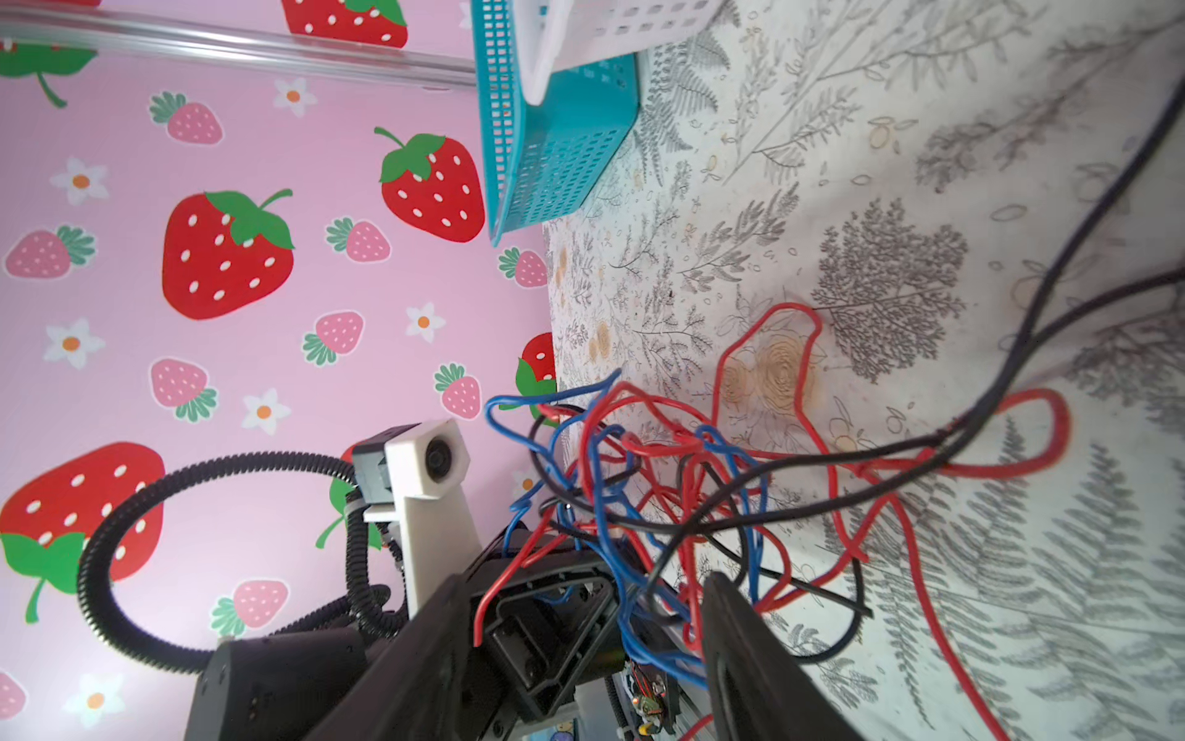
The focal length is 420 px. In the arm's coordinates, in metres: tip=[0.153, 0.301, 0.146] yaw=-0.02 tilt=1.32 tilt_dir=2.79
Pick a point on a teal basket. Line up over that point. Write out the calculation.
Teal basket: pixel (549, 145)
Where the gripper would land: (986, 514)
Offset right in the image ≈ -0.246 m
Offset up in the image ≈ 0.170 m
Image right, in the arm's axes = (cos(yaw), sin(yaw)) = (cos(-0.02), sin(-0.02)) = (1.000, -0.020)
Image up, in the arm's axes = (-sin(yaw), cos(yaw)) = (0.020, 1.000)
Move = offset right × image right + offset up × image up = -0.246 × (1.000, -0.020) + 0.170 × (0.020, 1.000) = (-0.243, 0.175) m
New position = tip + move = (0.153, 0.301) + (-0.243, 0.175) = (-0.090, 0.476) m
Distance to move = √((-0.243)² + 0.175²) = 0.299 m
Already lined up (within 0.02 m)? 0.299 ≥ 0.02, so no
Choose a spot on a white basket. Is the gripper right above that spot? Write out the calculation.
White basket: pixel (615, 29)
Where the gripper would land: (986, 514)
Offset right in the image ≈ -0.132 m
Offset up in the image ≈ 0.186 m
Image right, in the arm's axes = (cos(yaw), sin(yaw)) = (cos(-0.02), sin(-0.02)) = (1.000, -0.020)
Image up, in the arm's axes = (-sin(yaw), cos(yaw)) = (0.020, 1.000)
Move = offset right × image right + offset up × image up = -0.132 × (1.000, -0.020) + 0.186 × (0.020, 1.000) = (-0.128, 0.189) m
New position = tip + move = (0.153, 0.301) + (-0.128, 0.189) = (0.025, 0.490) m
Distance to move = √((-0.128)² + 0.189²) = 0.228 m
Lined up (within 0.02 m)? 0.228 ≥ 0.02, so no
